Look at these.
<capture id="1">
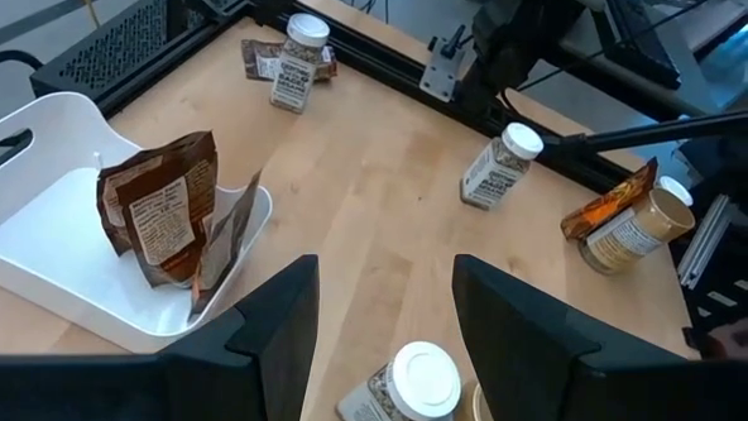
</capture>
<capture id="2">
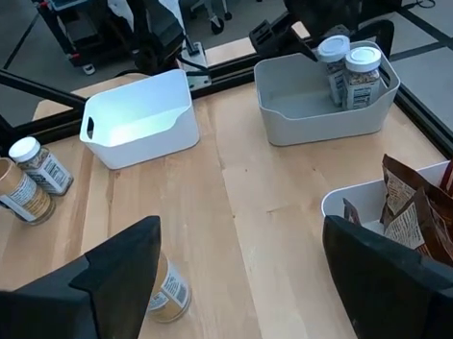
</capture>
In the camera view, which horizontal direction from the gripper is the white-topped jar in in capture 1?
right
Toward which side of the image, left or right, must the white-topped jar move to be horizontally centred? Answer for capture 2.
left
